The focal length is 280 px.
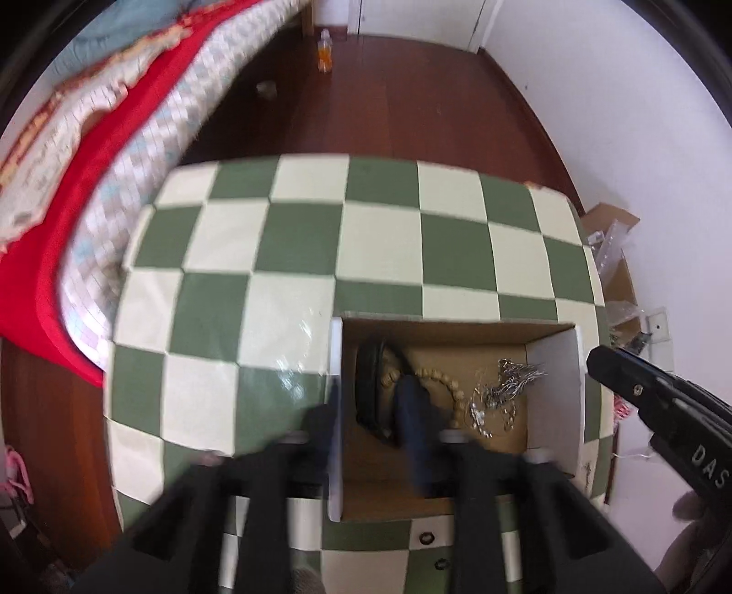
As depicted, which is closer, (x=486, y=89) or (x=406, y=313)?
(x=406, y=313)

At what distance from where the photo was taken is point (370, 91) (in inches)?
38.52

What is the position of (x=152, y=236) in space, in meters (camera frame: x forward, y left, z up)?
(0.234, 0.239, 0.081)

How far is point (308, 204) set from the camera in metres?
0.259

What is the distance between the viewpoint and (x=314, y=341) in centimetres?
22.4

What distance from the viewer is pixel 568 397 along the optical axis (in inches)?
6.69

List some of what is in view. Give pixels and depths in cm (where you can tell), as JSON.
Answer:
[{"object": "wooden bead bracelet", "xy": [445, 381]}, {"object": "cardboard box", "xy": [458, 327], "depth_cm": 17.6}]

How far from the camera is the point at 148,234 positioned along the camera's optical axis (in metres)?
0.234

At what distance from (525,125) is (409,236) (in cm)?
141.8

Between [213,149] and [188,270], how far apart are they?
918 mm

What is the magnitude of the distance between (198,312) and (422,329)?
19.3 cm

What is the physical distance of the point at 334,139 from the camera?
0.866 metres

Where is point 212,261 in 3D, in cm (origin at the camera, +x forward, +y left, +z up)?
(23.4, 14.8, 4.6)

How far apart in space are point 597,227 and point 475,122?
73.9 centimetres

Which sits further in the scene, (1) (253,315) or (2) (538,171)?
(2) (538,171)

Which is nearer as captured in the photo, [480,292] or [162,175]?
[480,292]

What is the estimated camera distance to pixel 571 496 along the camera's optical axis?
47 millimetres

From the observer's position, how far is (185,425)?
0.191 metres
